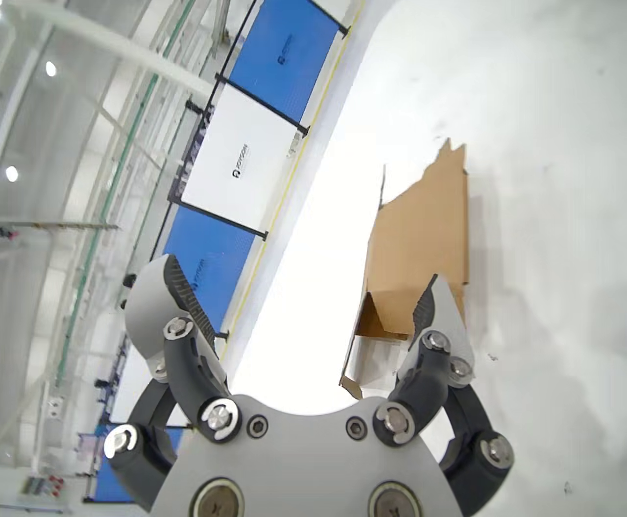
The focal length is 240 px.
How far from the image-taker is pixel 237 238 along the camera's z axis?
283.9 centimetres

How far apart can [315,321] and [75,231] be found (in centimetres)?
677.3

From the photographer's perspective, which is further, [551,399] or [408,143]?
[408,143]

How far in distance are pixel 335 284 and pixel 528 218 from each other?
0.733ft

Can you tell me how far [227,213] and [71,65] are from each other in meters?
4.185

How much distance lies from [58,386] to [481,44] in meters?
6.753

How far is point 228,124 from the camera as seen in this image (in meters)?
2.569

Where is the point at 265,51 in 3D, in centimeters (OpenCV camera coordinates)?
(-45.6, -243.8, 255.1)

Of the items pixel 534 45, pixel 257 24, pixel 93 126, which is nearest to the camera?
pixel 534 45

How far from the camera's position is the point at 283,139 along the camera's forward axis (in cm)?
280.7

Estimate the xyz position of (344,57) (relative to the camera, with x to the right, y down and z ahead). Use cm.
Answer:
(45.9, -241.7, 261.7)

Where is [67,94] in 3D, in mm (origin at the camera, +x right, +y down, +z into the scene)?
(-4223, -3028, 3715)

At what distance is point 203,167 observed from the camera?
2.564m

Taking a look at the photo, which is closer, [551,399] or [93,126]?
[551,399]

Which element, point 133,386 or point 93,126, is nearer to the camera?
point 133,386

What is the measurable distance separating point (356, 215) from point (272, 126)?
2.888 m

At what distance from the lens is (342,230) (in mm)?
373

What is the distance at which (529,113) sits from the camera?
181mm

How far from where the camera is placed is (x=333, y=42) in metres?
2.811

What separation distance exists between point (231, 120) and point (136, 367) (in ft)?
10.052

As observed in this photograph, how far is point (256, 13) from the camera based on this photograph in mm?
2455

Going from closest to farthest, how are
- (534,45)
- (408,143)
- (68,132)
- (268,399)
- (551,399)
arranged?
(551,399) < (534,45) < (408,143) < (268,399) < (68,132)

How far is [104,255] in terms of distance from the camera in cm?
509.8
